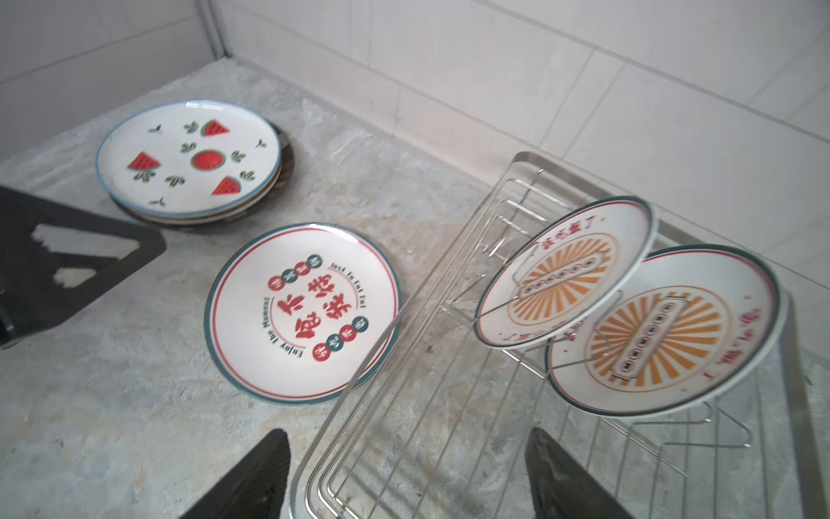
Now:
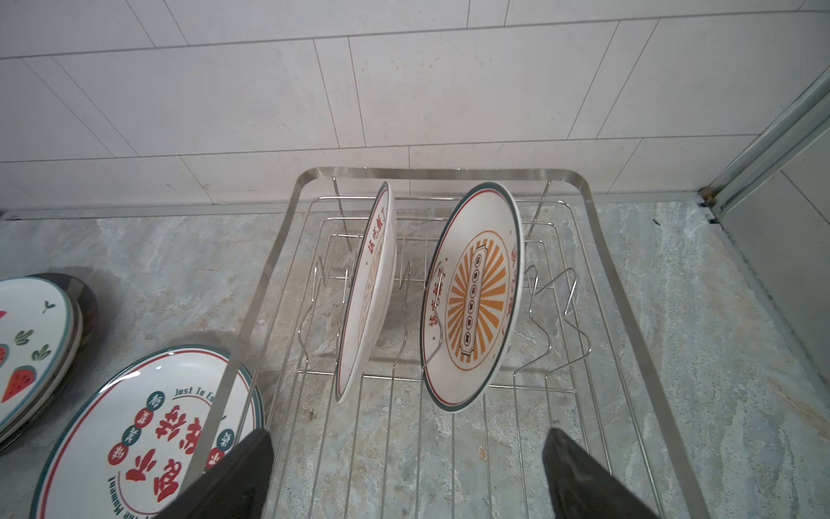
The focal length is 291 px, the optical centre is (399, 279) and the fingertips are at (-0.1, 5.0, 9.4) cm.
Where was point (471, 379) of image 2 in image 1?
[627, 399]
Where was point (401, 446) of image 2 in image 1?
[498, 421]
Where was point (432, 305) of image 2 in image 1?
[572, 323]
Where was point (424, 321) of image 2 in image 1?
[556, 333]
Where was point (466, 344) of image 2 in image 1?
[624, 370]
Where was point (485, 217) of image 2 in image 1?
[700, 275]
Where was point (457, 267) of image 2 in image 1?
[624, 303]
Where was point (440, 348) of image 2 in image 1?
[575, 362]
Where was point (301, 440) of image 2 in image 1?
[414, 363]
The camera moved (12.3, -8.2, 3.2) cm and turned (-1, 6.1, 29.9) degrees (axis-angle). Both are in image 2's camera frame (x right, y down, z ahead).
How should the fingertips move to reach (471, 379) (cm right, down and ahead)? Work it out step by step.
In image 1: (627, 399)
Lens distortion: small
With the camera's turn undone = (627, 399) rotated by (1, -6.1, -29.9) degrees = (606, 273)
Disparity in x = 606 - 471 = 135 px
Pixels from centre = 606 - 399 = 207 px
Depth = (focal length * move right - pixels from centre * move ahead) / disparity = (291 * 12.3 - 207 * 3.2) / 135 = (3579.3 - 662.4) / 135 = 2916.9 / 135 = 21.6 cm
Right of the camera ≈ 5.3 cm
Down from the camera ≈ 6.9 cm
From the fingertips = (right, down, depth) - fingertips = (5.3, 6.9, 21.6) - (-0.1, 5.0, 9.4) = (5.4, 1.9, 12.2) cm
Would closing now pinch that exact spot? no
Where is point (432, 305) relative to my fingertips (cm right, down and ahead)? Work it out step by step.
In image 1: (572, 323)
Lens distortion: small
With the camera's turn undone = (572, 323) rotated by (1, -6.1, -29.9) degrees = (531, 236)
Disparity in x = 531 - 432 = 99 px
Pixels from centre = 531 - 399 = 132 px
Depth = (focal length * move right - pixels from centre * move ahead) / disparity = (291 * 12.3 - 132 * 3.2) / 99 = (3579.3 - 422.4) / 99 = 3156.9 / 99 = 31.9 cm
Right of the camera ≈ 3.6 cm
Down from the camera ≈ 2.7 cm
From the fingertips = (right, down, depth) - fingertips = (3.6, 2.7, 31.9) - (-0.1, 5.0, 9.4) = (3.7, -2.3, 22.5) cm
Would closing now pinch that exact spot? no
